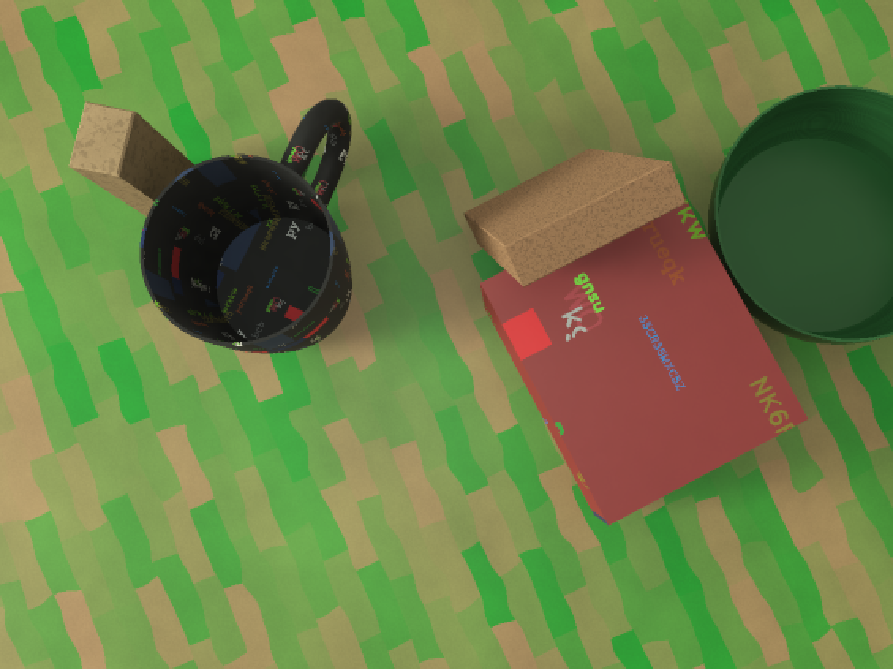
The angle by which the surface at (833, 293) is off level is 0 deg.
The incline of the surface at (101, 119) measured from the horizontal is 0 deg.
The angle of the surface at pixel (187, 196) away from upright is 2 deg.
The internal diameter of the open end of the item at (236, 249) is 0.068 metres.
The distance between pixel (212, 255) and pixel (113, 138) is 0.066 metres.
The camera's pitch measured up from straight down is 9 deg.
